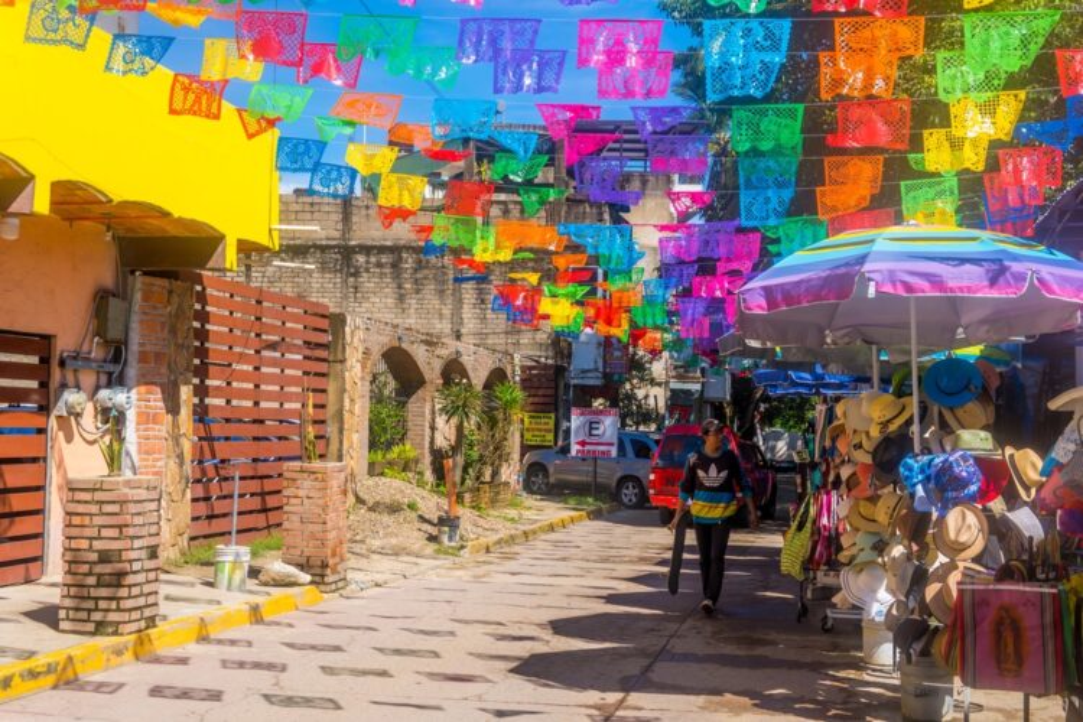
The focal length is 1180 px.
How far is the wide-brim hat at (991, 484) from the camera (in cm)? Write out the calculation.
Opposite edges: (983, 456), (983, 506)
Physical span ≈ 29.2 cm
Apparent span = 506 - 456 = 50 px
Depth = focal length · physical span / apparent span = 1180 · 29.2 / 50 = 689.1 cm
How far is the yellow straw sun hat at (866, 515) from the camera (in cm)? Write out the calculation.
Opposite edges: (847, 523), (879, 523)
Physical span ≈ 24.0 cm
Apparent span = 879 - 847 = 32 px
Depth = focal length · physical span / apparent span = 1180 · 24.0 / 32 = 885.0 cm
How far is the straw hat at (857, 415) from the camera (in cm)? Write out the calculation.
Opposite edges: (860, 394), (860, 431)
Physical span ≈ 27.4 cm
Apparent span = 431 - 394 = 37 px
Depth = focal length · physical span / apparent span = 1180 · 27.4 / 37 = 873.8 cm
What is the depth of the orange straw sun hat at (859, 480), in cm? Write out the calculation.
Opposite edges: (860, 462), (860, 498)
Physical span ≈ 27.3 cm
Apparent span = 498 - 462 = 36 px
Depth = focal length · physical span / apparent span = 1180 · 27.3 / 36 = 894.8 cm
